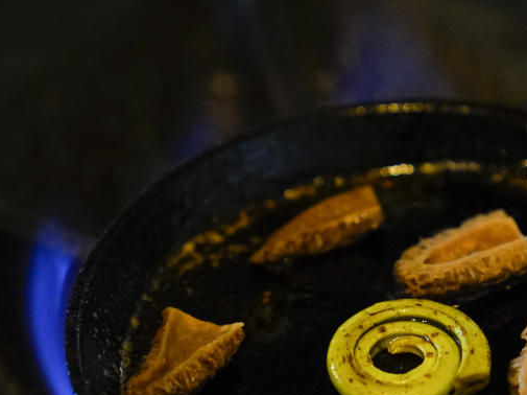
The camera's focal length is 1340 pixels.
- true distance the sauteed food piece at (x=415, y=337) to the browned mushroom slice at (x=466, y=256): 2.6 cm
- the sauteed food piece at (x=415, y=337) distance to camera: 27.8 cm
